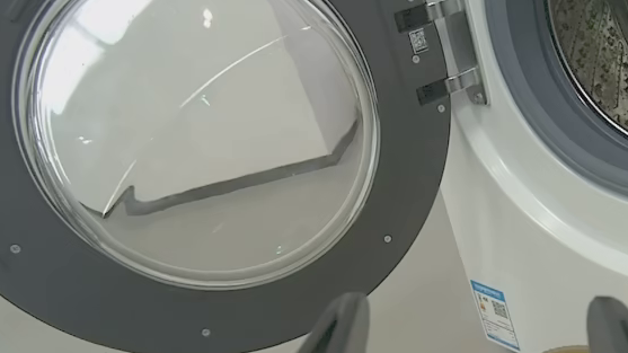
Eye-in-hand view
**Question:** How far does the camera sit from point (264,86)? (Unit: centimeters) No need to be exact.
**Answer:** approx. 48 centimeters

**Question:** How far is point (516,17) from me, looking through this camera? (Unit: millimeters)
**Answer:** approx. 490 millimeters

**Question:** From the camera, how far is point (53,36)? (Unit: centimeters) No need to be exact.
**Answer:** approx. 46 centimeters

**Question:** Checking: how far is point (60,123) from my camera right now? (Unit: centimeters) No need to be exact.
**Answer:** approx. 47 centimeters

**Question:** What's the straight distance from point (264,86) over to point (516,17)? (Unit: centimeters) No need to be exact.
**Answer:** approx. 23 centimeters

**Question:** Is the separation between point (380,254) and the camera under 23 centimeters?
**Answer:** no

